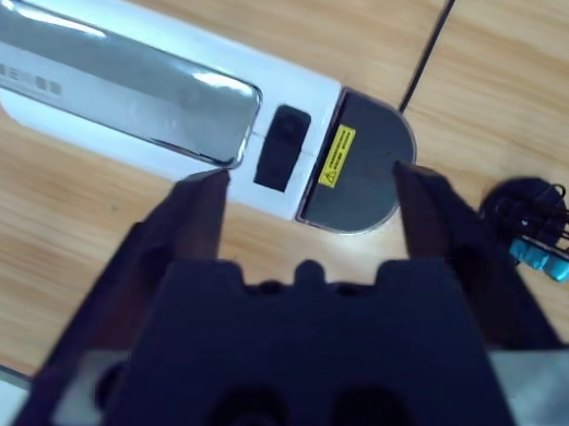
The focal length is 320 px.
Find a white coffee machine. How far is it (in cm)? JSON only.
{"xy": [131, 95], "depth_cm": 17.6}
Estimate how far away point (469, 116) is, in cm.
39.7
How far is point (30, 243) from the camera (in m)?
0.411
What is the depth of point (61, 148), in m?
0.396
